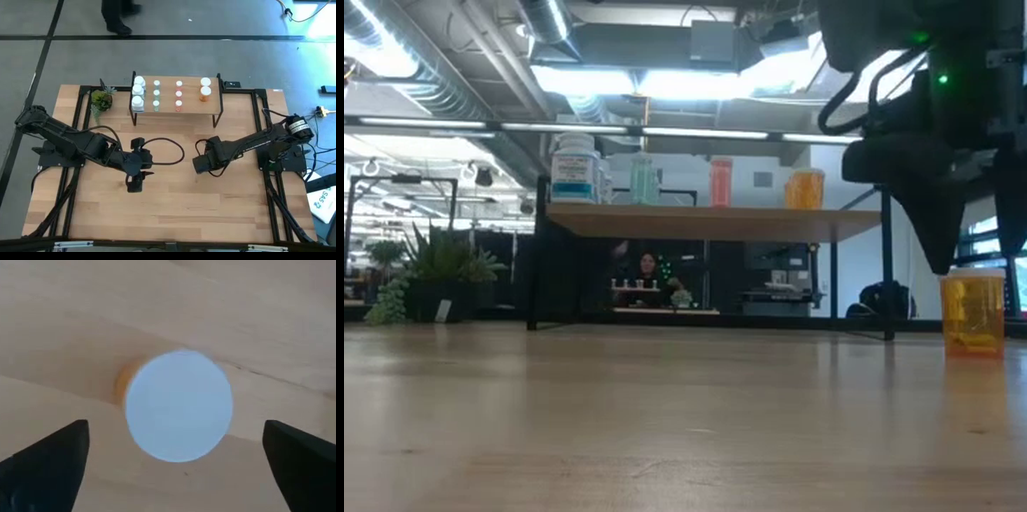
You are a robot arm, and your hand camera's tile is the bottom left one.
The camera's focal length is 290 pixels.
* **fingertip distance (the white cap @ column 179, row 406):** 0.01 meters
